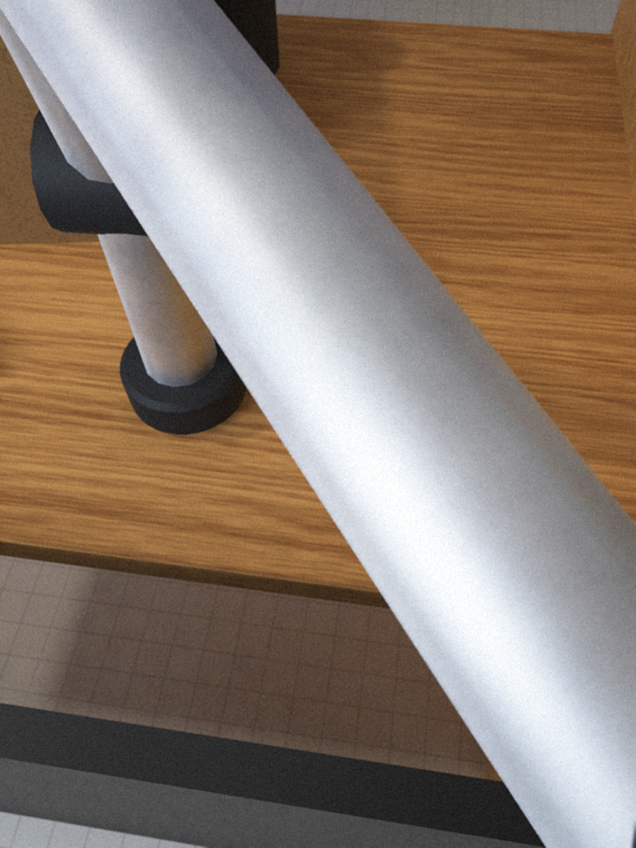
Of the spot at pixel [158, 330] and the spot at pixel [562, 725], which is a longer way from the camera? the spot at pixel [158, 330]
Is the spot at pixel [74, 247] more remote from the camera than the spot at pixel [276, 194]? yes
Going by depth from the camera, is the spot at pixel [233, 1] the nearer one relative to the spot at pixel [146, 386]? no
